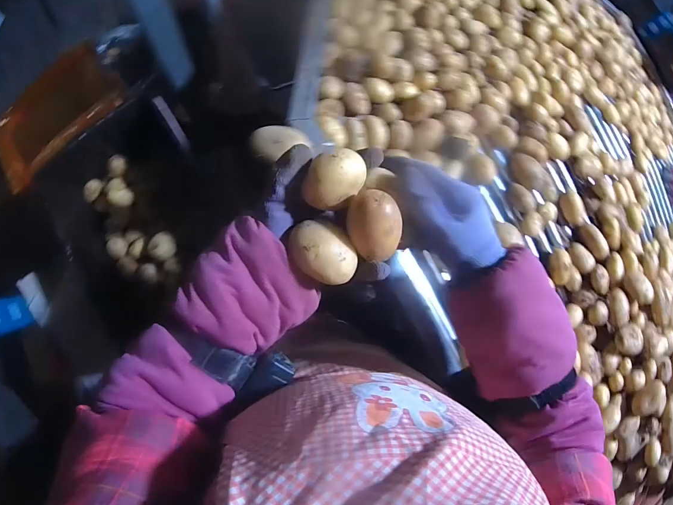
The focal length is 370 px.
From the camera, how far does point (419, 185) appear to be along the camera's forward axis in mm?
288

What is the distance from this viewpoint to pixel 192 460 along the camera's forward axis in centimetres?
20.0

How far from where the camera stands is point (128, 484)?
0.484 feet

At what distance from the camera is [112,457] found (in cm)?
16.4

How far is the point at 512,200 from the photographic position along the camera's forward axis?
49.7cm

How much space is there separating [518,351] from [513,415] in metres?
0.073

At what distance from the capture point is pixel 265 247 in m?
0.283

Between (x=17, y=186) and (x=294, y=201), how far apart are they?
639 millimetres

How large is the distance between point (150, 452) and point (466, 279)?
0.864ft

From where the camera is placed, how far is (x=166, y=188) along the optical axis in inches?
29.82

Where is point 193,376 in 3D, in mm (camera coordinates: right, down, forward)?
(-111, 98, 259)

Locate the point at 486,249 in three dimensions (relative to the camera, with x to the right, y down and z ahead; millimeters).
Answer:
(123, -4, 278)

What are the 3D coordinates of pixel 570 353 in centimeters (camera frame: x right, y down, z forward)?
(21.2, 8.2, 26.7)

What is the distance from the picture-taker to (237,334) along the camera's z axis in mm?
276

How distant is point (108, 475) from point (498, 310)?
0.288 meters

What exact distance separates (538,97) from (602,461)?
1.674ft

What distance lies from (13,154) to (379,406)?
842mm

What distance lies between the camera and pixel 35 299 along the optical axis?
56.9cm
